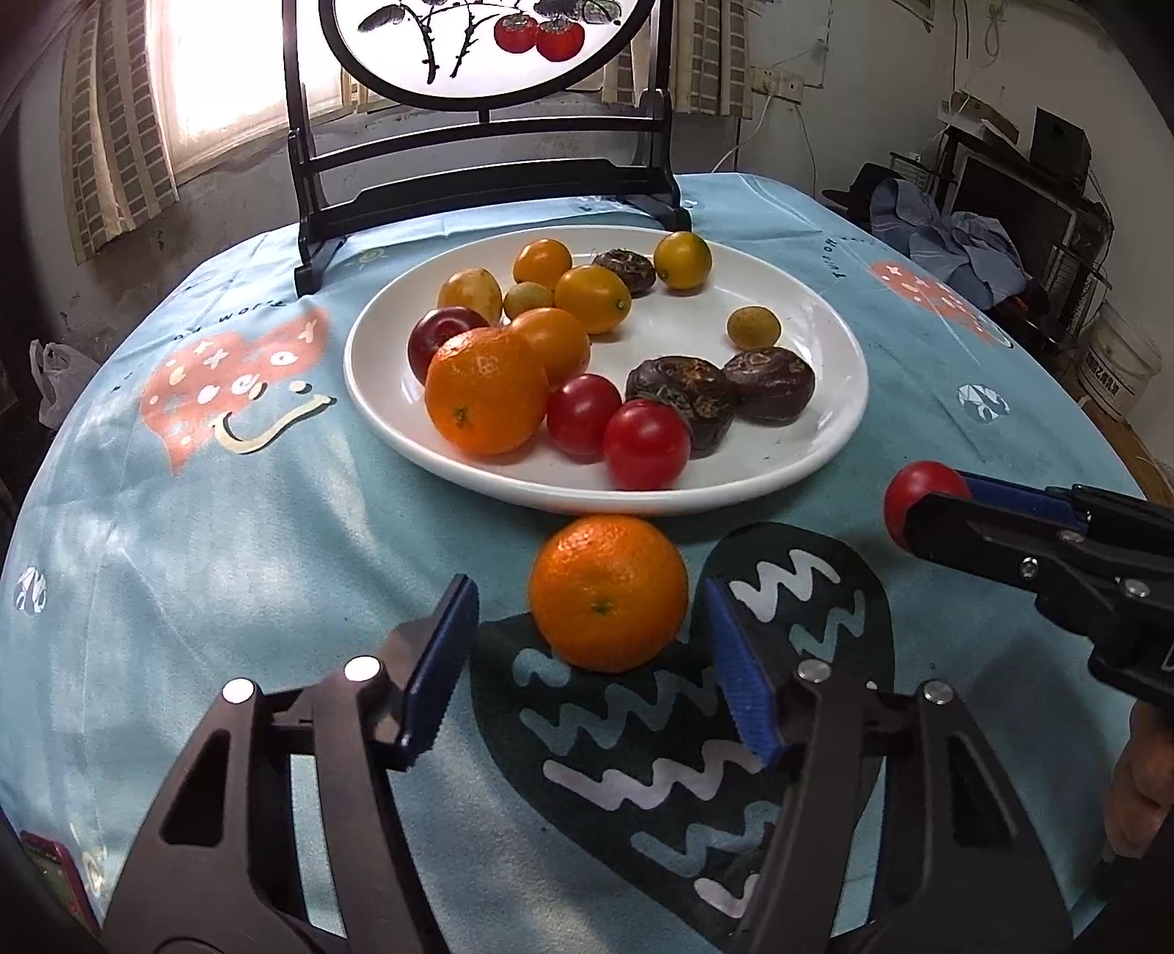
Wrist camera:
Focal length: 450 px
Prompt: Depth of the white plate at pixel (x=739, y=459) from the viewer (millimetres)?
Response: Looks like 174 mm.

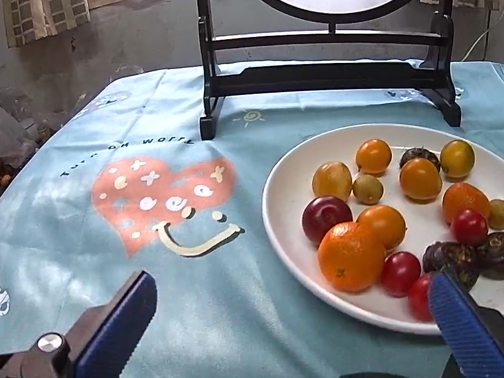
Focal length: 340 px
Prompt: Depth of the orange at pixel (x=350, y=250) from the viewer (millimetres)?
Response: Looks like 212 mm.

